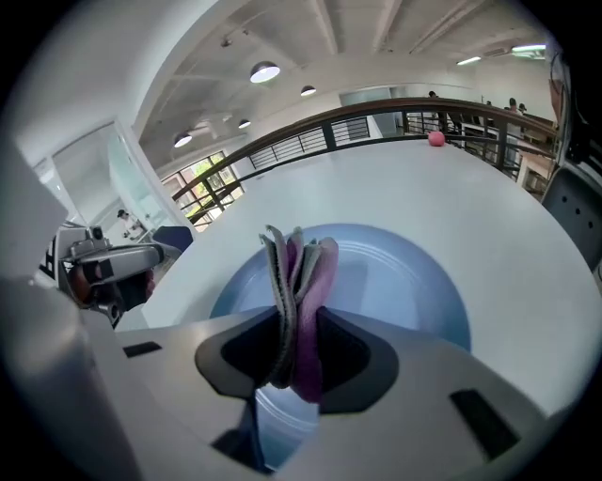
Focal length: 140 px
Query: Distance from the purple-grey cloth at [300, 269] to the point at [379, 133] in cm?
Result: 489.2 centimeters
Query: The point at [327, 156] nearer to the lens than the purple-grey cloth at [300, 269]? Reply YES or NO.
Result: NO
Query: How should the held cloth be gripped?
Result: Gently but firmly, by its folds
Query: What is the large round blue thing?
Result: It looks like a blue plate.
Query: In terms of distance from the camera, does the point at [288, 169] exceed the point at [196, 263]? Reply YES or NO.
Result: YES
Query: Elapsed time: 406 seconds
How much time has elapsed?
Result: 406 seconds have elapsed.
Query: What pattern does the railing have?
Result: Parallel horizontal bars
